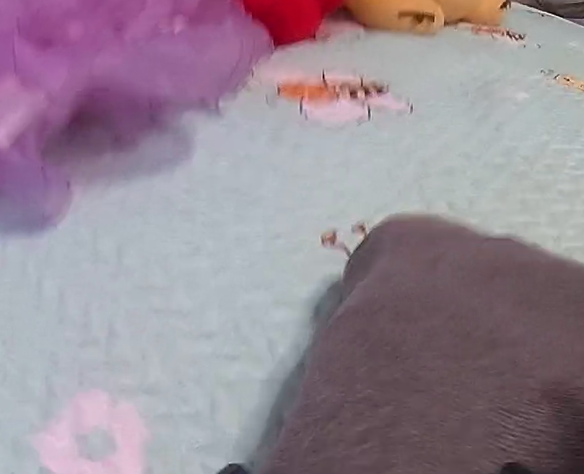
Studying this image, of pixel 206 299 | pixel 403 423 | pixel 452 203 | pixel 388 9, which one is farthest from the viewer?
pixel 388 9

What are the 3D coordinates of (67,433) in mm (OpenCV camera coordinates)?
(-96, 76, 199)

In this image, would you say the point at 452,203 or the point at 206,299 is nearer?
the point at 206,299

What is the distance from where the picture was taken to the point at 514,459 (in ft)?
0.46

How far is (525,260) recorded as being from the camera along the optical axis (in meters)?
0.23

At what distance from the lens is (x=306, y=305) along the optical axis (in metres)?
0.27

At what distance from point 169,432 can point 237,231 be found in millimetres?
143

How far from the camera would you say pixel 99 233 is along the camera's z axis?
0.31 meters

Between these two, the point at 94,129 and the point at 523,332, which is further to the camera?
the point at 94,129

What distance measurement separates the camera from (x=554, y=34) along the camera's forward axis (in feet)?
3.34

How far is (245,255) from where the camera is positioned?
0.989ft

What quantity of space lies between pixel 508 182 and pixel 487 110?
0.16 m

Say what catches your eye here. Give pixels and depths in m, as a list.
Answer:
- bedspread (523, 143): 0.470 m

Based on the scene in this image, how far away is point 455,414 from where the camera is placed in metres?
0.15

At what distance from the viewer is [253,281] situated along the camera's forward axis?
0.28m

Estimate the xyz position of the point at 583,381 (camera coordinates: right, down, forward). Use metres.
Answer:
(0.100, 0.047, 0.161)

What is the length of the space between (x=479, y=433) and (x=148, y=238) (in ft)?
0.73

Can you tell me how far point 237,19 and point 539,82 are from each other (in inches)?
15.91
